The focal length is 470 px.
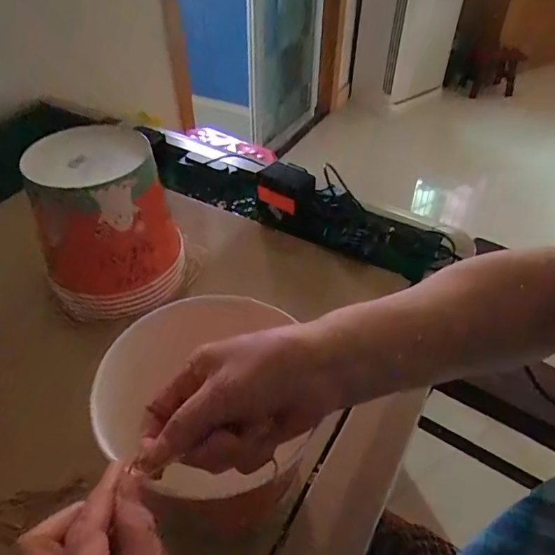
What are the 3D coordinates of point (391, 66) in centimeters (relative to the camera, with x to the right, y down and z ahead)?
(51.0, -94.1, 208.5)

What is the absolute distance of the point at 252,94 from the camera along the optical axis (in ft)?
8.092

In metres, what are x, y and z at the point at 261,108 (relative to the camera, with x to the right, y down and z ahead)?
(-0.089, -0.919, 2.541)

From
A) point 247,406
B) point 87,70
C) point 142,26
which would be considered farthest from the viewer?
point 87,70

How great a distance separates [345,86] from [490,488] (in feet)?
6.268

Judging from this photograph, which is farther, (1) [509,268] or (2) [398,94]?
(2) [398,94]

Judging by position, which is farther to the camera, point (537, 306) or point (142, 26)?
point (142, 26)

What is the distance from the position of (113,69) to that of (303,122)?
138.7cm

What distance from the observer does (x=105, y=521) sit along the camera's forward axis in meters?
0.232

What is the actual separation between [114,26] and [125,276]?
47.00 inches

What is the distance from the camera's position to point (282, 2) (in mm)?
1912

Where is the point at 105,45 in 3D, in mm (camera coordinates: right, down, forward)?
(-529, -716, 1439)

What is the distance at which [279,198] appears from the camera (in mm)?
663

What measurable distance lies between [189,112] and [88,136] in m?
1.138

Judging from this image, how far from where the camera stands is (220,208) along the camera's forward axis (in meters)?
0.719

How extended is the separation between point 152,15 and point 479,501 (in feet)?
5.113

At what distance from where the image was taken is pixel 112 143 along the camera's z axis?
0.518 m

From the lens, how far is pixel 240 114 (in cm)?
230.8

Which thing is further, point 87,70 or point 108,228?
point 87,70

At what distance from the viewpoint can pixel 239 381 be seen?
0.907 feet

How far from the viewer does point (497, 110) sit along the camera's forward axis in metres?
2.287

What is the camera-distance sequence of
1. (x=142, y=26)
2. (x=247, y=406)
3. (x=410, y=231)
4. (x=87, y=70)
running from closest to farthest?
(x=247, y=406), (x=410, y=231), (x=142, y=26), (x=87, y=70)

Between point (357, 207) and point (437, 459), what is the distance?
2.624ft
